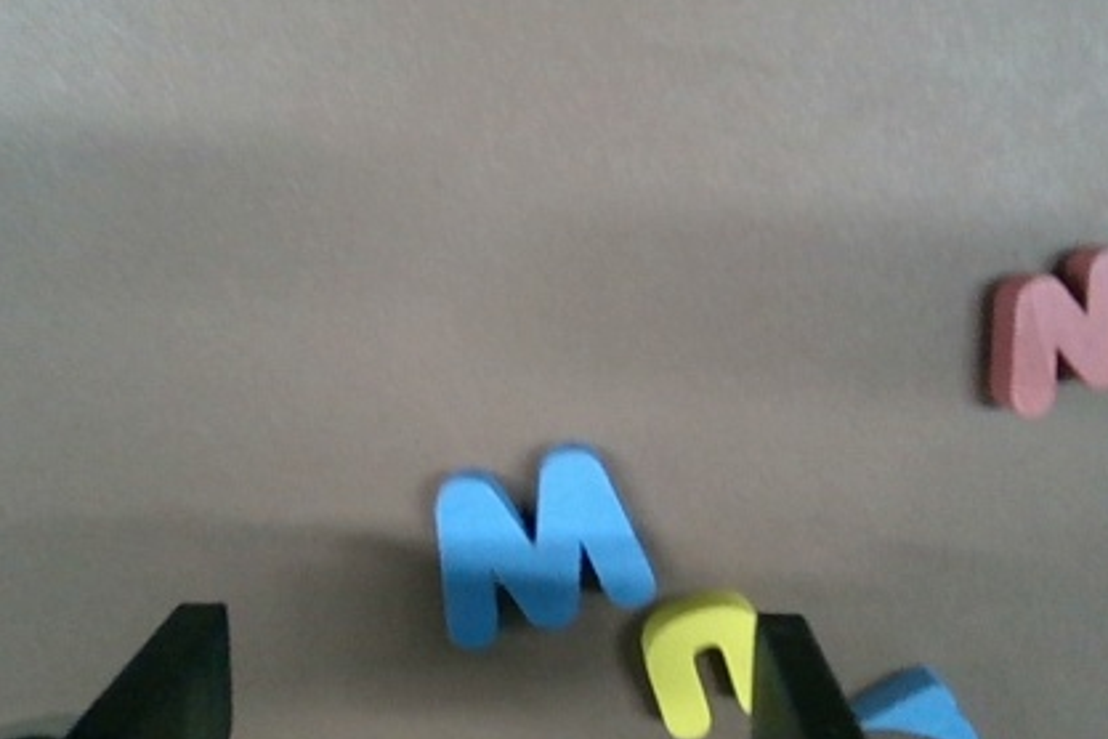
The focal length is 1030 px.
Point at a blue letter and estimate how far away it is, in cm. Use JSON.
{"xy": [543, 548], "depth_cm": 18.5}
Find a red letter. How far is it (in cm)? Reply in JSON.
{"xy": [1085, 330], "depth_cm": 18.4}
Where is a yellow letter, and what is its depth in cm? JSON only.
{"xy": [676, 663], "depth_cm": 18.9}
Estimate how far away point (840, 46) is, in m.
0.181
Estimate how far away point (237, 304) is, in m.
0.183
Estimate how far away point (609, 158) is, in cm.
18.2
